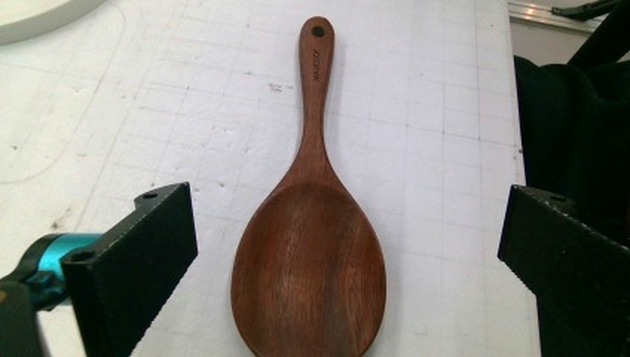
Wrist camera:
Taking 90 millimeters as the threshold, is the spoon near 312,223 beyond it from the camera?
yes
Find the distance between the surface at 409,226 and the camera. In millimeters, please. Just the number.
181
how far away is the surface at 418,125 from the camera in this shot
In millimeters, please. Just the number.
207
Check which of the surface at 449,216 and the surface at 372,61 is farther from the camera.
surface at 372,61
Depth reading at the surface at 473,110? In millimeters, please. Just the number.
214
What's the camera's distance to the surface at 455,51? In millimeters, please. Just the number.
233
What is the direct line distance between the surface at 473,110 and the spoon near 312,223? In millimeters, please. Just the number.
136
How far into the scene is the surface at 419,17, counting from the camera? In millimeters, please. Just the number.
244
